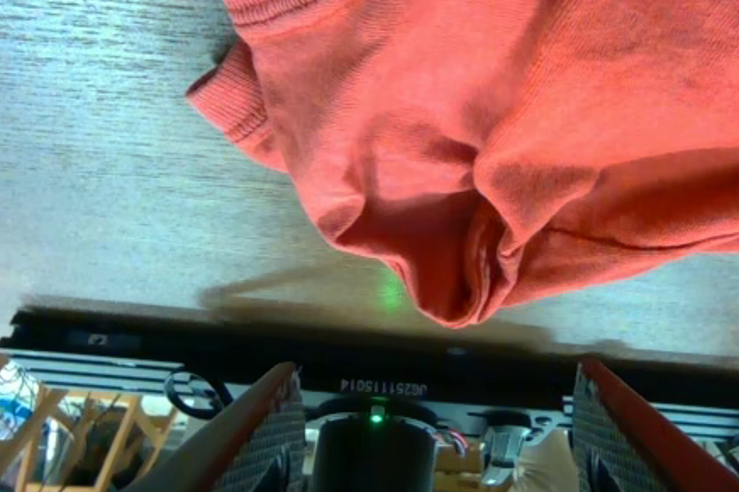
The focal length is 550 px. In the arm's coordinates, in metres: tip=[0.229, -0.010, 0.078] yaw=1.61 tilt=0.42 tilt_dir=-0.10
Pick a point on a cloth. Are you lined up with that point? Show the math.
Cloth: at (573, 85)
Where the gripper would land: (460, 83)
Error right in the picture ~ 0.029 m
Error up in the picture ~ 0.004 m
Picture right, in the arm's axes = (cos(yaw), sin(yaw)) = (cos(1.61), sin(1.61)) = (-0.039, 0.999)
Picture up, in the arm's axes = (-sin(yaw), cos(yaw)) = (-0.999, -0.039)
Move = error right * picture right + error up * picture up = 0.029 * (-0.039, 0.999) + 0.004 * (-0.999, -0.039) = (-0.005, 0.029) m
Target = tip + move = (0.229, -0.010) + (-0.005, 0.029) = (0.224, 0.019) m
Length of the move = sqrt((-0.005)**2 + 0.029**2) = 0.029 m
Lined up (within 0.02 m)? 0.029 >= 0.02, so no
